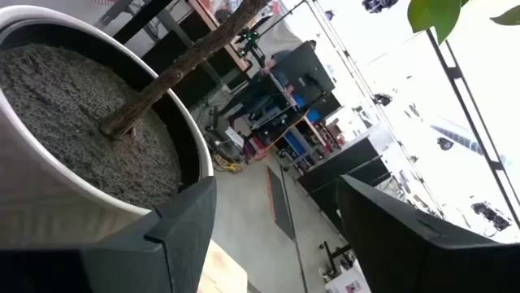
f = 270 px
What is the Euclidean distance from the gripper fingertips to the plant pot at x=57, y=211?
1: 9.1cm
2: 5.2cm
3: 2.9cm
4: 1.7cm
1
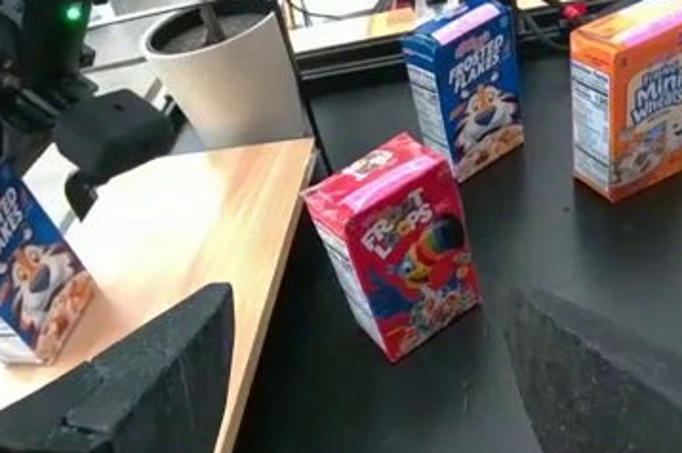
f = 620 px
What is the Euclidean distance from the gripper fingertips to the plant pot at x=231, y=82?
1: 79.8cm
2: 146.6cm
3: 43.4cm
3
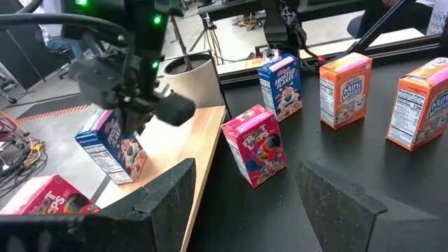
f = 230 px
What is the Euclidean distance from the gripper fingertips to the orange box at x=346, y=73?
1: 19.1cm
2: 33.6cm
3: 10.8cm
2
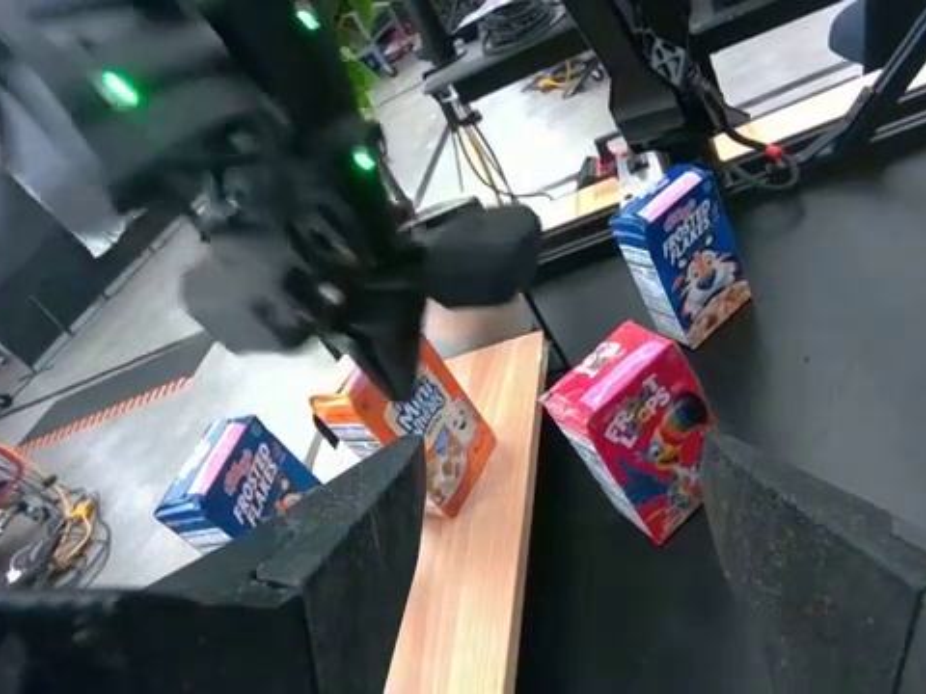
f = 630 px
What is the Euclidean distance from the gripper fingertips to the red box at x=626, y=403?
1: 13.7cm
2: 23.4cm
2
